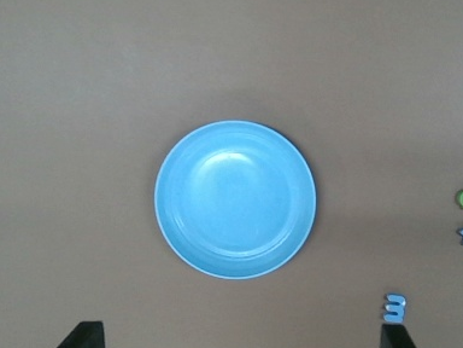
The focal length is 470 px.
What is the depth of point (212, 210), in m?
0.601
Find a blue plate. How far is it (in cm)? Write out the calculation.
Location: (236, 198)
Endpoints: (153, 199), (316, 199)
Span in the image = 316 - 153 = 163 px
Physical span ~ 20.2 cm
Depth = focal length * physical span / span in the image = 470 * 20.2 / 163 = 58.2 cm
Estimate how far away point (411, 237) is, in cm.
60.7
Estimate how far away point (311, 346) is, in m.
0.629
